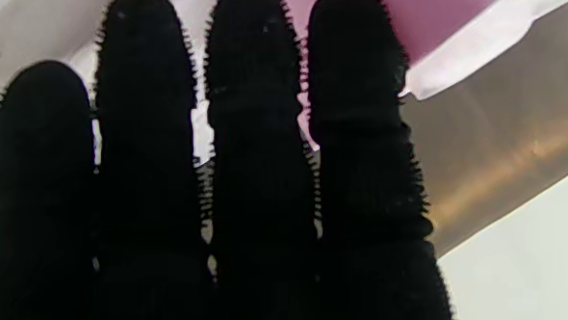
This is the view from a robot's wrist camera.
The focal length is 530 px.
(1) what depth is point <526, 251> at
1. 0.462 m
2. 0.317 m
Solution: 1.
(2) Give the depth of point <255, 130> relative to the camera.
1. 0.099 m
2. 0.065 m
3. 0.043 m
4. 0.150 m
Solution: 1.
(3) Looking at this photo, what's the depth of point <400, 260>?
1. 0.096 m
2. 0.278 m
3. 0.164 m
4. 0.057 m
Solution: 1.
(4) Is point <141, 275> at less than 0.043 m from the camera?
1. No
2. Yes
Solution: 1.
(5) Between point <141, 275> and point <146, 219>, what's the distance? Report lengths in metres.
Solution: 0.009 m
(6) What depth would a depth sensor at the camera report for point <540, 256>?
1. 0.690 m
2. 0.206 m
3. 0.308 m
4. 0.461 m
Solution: 4.
